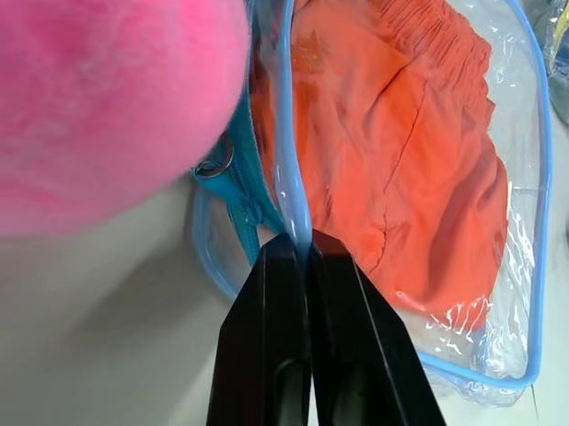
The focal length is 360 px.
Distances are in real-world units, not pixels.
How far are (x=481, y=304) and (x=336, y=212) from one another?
9.5 centimetres

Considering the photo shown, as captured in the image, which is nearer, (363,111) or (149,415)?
(149,415)

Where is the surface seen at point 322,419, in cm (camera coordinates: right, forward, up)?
(0.7, 6.8, -3.9)

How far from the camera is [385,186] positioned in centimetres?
15.0

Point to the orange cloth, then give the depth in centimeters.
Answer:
(414, 147), 16.3 centimeters

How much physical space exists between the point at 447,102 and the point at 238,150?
0.423 ft

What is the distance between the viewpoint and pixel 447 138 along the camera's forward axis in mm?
175

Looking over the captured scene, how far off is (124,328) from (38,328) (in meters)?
0.02

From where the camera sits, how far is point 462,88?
0.19 meters

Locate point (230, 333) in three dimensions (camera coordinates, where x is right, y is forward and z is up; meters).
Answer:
(-0.009, 0.063, -0.021)

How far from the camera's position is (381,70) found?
15.6cm

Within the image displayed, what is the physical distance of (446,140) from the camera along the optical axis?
0.573ft

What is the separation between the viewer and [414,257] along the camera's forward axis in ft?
0.51

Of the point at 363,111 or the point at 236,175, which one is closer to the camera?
the point at 236,175

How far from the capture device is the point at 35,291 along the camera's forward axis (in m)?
0.10

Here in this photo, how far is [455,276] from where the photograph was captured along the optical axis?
0.523 feet

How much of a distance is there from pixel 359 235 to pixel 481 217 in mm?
82
